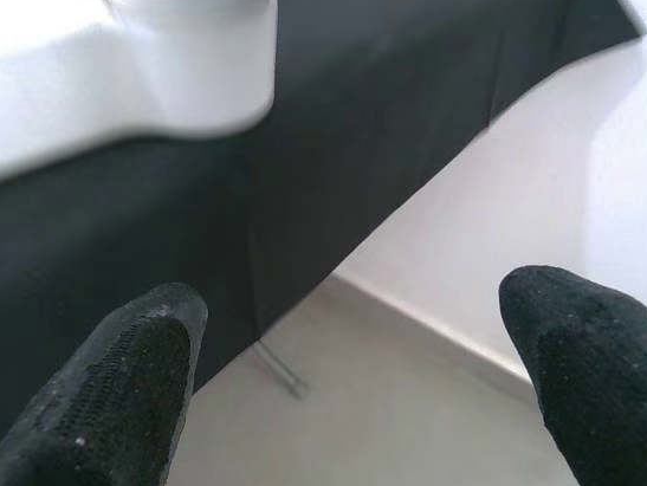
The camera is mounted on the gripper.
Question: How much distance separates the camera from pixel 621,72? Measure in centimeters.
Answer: I'd say 53.7 centimeters.

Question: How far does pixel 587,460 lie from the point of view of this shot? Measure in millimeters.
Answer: Pixel 587,460 sits about 71 millimeters away.

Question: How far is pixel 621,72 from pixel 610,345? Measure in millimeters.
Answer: Roughly 590 millimeters in a straight line.

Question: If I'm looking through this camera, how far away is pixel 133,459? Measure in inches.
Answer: Roughly 2.6 inches.

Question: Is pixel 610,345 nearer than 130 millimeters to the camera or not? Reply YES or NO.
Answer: YES

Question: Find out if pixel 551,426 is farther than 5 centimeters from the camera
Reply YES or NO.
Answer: YES

